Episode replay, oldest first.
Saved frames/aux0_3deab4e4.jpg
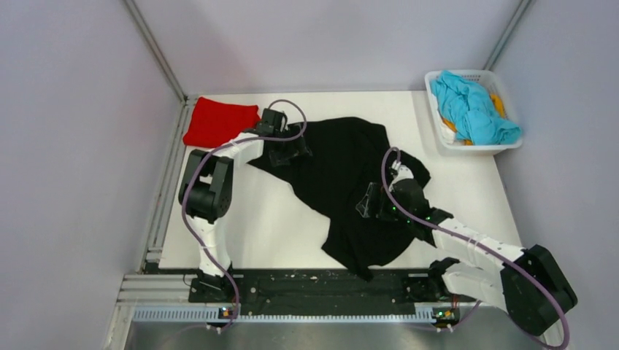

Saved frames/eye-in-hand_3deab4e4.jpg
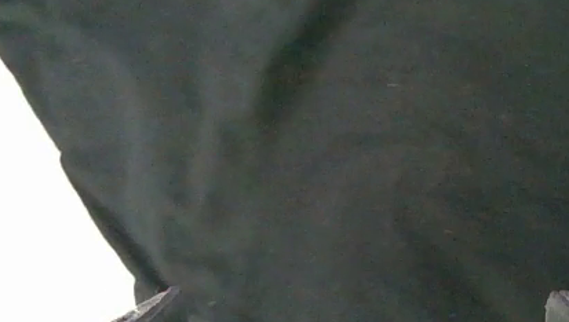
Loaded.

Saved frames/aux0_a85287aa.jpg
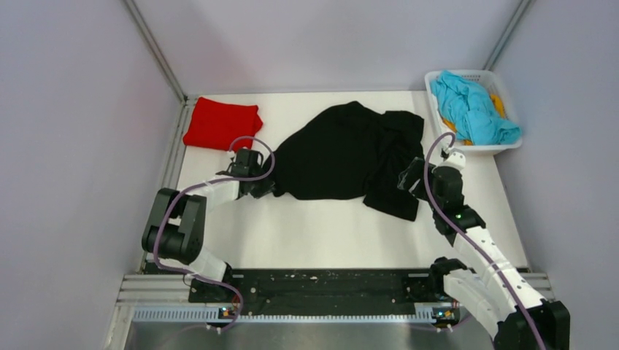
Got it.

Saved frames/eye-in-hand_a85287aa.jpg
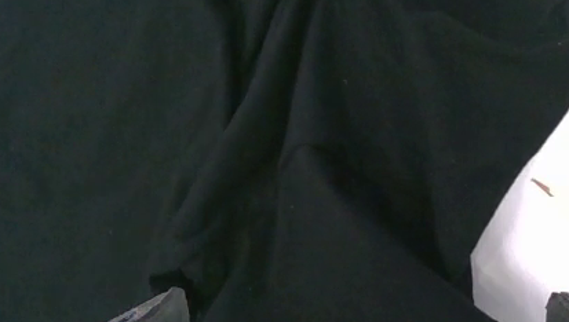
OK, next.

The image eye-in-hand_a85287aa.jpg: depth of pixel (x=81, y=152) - 37 cm.
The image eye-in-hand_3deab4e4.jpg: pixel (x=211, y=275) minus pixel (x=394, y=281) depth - 5 cm.
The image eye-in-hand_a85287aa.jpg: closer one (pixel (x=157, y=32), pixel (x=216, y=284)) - Pixel (x=216, y=284).
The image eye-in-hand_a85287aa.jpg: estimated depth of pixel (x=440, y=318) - 24 cm.
